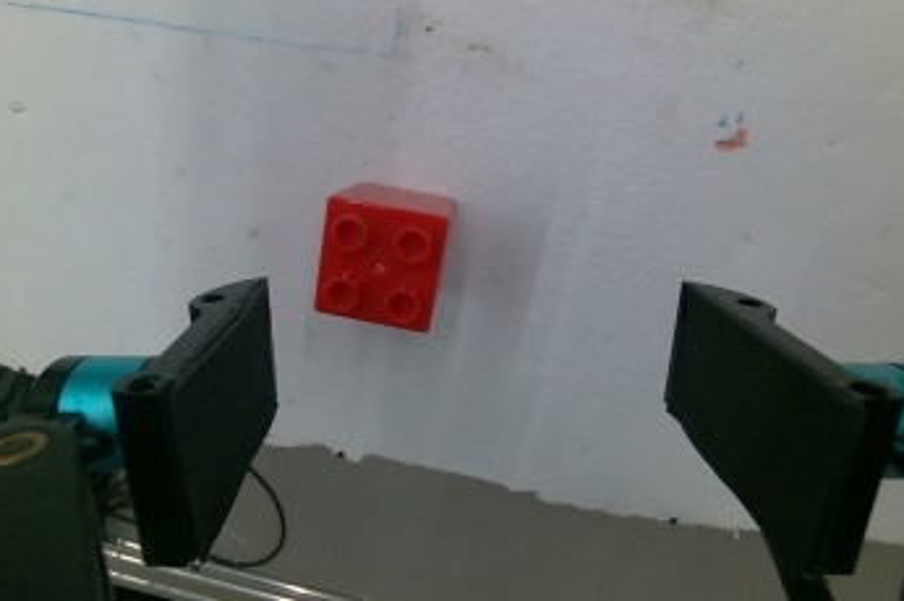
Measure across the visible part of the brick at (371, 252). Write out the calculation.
Actual span: about 3.1 cm
Edges: (321, 242), (439, 266)
Span in the image = sqrt((439 - 321)^2 + (266 - 242)^2) = 120 px
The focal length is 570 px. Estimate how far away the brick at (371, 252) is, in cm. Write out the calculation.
Distance from the camera = focal length * actual span / span in the image = 570 * 3.1 / 120 = 14.7 cm
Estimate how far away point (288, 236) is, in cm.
18.8
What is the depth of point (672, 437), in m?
0.192
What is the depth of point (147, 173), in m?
0.188
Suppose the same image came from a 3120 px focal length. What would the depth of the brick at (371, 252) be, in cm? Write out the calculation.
Distance from the camera = focal length * actual span / span in the image = 3120 * 3.1 / 120 = 80.6 cm
